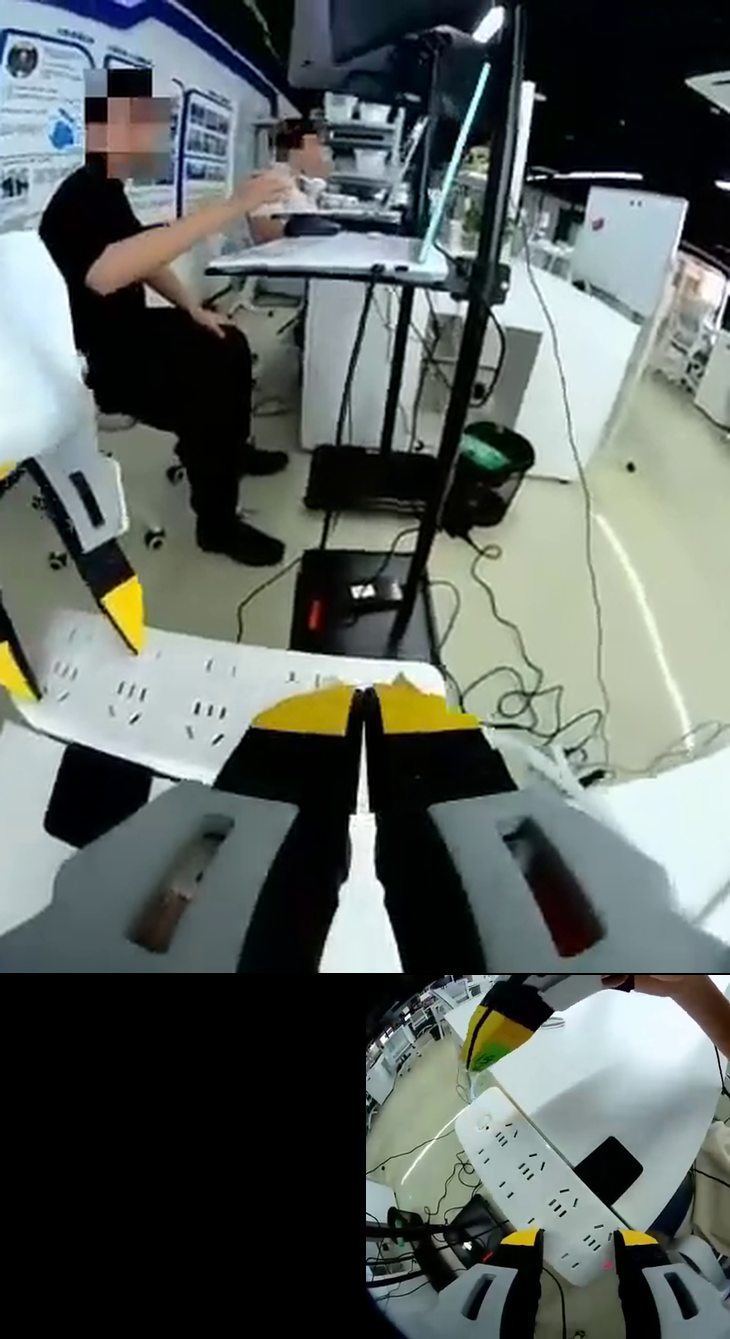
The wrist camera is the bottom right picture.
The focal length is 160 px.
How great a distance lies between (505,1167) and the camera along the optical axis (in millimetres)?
144

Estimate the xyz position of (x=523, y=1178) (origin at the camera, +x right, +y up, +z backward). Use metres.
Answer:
(-0.022, -0.019, -0.138)

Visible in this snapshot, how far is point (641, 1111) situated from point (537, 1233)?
0.170 meters

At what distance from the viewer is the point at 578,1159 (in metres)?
0.151

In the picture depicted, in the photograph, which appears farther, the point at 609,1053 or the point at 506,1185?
the point at 609,1053

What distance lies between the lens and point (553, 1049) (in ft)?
0.675

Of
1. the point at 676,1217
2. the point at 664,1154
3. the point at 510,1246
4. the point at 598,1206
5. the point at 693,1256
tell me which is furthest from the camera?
the point at 676,1217

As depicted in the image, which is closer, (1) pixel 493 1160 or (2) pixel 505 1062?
(1) pixel 493 1160

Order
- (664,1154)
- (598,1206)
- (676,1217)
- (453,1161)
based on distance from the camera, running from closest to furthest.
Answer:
(598,1206), (664,1154), (676,1217), (453,1161)

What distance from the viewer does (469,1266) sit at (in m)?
0.728

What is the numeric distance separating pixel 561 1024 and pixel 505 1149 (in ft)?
0.894

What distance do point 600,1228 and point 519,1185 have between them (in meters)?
0.079

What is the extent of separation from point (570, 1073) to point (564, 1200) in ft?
0.513

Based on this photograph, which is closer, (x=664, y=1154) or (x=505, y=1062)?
(x=664, y=1154)

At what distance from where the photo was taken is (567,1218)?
4.88 inches

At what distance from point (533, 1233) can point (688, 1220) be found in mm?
384

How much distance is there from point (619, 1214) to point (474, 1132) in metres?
0.170

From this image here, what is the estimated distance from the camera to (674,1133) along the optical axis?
0.487ft

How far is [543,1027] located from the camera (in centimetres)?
23.5

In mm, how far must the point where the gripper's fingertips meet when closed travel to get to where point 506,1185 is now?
64

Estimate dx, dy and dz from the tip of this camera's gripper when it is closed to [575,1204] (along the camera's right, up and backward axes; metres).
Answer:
(0.003, 0.012, -0.003)

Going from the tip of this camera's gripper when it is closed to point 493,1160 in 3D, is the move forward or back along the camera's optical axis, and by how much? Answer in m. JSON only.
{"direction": "forward", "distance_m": 0.025}

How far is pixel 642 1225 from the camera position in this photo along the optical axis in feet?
0.411

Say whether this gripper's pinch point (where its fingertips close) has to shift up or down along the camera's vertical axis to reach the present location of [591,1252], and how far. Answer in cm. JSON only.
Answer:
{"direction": "down", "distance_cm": 3.0}

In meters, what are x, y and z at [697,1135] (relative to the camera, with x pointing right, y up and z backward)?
(0.200, 0.031, -0.144)

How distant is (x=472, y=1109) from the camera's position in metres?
0.169

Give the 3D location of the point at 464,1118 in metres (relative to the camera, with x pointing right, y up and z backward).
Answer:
(-0.100, 0.044, -0.168)
